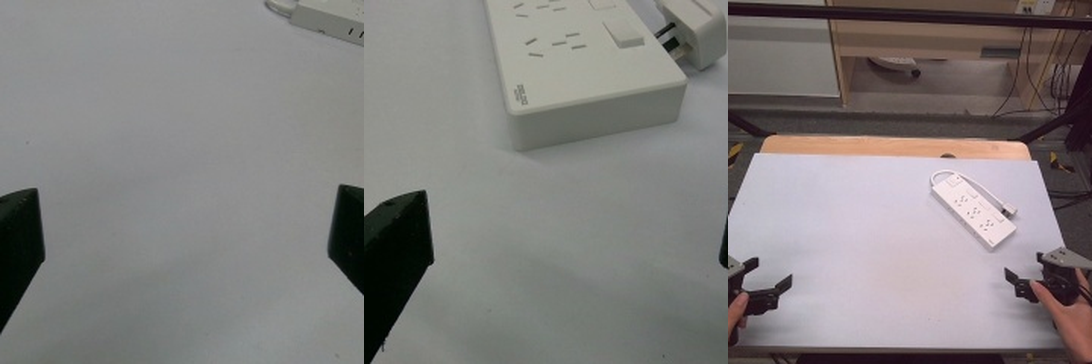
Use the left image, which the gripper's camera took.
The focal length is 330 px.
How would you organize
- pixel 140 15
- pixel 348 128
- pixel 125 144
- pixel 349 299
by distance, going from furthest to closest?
pixel 140 15 > pixel 348 128 > pixel 125 144 > pixel 349 299

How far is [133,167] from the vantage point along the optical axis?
0.217m

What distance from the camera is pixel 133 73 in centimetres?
29.1

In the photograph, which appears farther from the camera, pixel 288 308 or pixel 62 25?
pixel 62 25

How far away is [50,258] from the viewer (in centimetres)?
16.4

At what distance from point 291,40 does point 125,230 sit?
326 mm

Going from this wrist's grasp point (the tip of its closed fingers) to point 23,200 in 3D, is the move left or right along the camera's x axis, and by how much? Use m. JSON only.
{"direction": "left", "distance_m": 0.040}

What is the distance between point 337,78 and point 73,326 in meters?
0.337

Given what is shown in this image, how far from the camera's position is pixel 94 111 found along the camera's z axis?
24.7 cm

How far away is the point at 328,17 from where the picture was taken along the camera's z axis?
0.407 metres

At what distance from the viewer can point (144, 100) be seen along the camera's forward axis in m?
0.266

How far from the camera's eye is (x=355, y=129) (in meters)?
0.292

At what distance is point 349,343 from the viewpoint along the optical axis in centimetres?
16.9

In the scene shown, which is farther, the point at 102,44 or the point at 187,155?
the point at 102,44

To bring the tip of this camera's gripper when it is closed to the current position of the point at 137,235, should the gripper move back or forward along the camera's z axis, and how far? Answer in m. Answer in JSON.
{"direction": "forward", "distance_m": 0.070}

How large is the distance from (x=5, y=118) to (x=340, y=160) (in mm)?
251

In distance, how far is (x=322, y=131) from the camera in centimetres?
28.2

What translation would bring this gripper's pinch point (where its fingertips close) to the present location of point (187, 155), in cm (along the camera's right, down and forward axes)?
(0.4, -2.6, 12.0)

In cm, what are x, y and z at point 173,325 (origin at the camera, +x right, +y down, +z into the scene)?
(-0.4, 6.8, 15.7)

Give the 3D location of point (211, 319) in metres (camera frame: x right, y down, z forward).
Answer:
(0.014, 0.067, 0.162)

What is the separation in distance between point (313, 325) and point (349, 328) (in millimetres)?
19

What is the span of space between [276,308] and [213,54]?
10.13 inches

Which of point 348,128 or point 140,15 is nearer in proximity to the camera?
point 348,128

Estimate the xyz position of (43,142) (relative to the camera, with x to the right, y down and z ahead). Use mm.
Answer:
(-95, -27, 216)

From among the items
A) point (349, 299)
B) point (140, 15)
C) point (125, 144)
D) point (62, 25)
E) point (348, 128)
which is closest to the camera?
point (349, 299)

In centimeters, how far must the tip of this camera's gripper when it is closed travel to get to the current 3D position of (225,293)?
8.1

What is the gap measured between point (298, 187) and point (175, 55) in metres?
0.180
